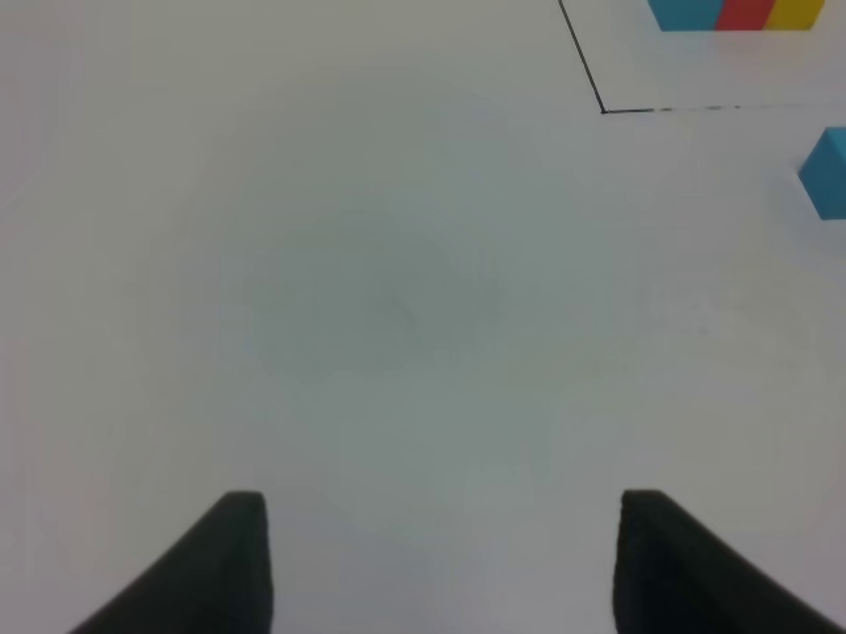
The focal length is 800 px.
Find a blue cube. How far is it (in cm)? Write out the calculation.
Location: (828, 173)
Endpoints: (822, 134), (822, 219)
Apparent size = 219 - 134 = 85 px
Physical size ~ 5.2 cm
Distance from the camera = focal length * physical size / apparent size = 800 * 5.2 / 85 = 48.9 cm
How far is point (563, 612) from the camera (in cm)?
35.0
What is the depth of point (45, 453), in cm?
37.3
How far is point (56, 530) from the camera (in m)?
0.35
